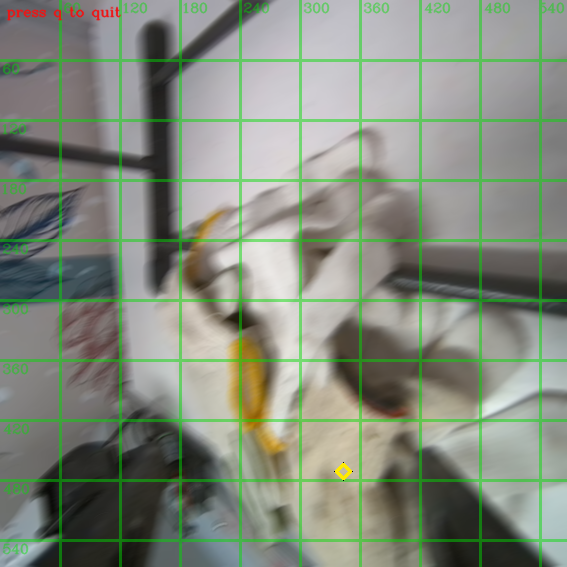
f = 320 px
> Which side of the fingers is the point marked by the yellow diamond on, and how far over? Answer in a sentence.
The left/right gap between the gripper fingers and the point marked by the yellow diamond measures 29 millimetres to the right.
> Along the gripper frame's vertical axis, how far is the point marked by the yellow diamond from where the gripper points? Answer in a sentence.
In the tool frame, the up-or-down offset from the tool line to the point marked by the yellow diamond is 73 millimetres down.
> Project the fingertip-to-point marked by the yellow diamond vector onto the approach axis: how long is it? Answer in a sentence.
Depth-wise, along the approach, the point marked by the yellow diamond lies in front of the fingers by 47 millimetres.
